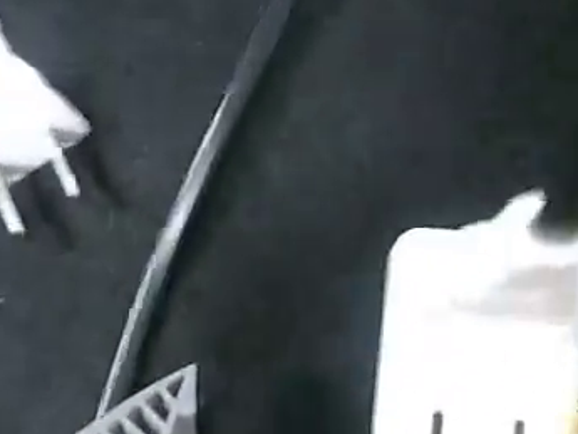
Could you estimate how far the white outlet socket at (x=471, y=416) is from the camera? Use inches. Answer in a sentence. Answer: The white outlet socket at (x=471, y=416) lies at roughly 4.6 inches from the camera.
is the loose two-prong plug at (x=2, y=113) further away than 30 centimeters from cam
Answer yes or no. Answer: No
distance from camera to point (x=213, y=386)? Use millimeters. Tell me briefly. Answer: The distance from the camera to point (x=213, y=386) is 139 millimeters.
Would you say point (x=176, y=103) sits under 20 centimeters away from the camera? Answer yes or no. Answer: Yes
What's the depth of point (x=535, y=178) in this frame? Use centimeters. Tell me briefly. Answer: The depth of point (x=535, y=178) is 14.3 centimeters.
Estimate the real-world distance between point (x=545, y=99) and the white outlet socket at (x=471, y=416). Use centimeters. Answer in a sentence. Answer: The direct distance between point (x=545, y=99) and the white outlet socket at (x=471, y=416) works out to 6.2 centimeters.
